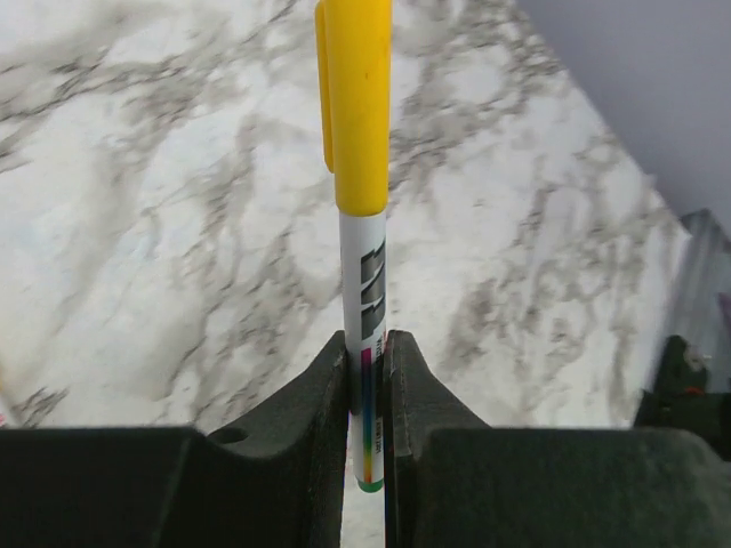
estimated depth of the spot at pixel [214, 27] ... 0.341 m
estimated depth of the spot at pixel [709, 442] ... 0.423 m
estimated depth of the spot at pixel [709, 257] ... 0.602 m
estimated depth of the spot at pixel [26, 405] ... 0.240 m
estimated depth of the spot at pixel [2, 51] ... 0.275 m
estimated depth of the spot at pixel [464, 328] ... 0.382 m
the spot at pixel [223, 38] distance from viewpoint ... 0.342 m
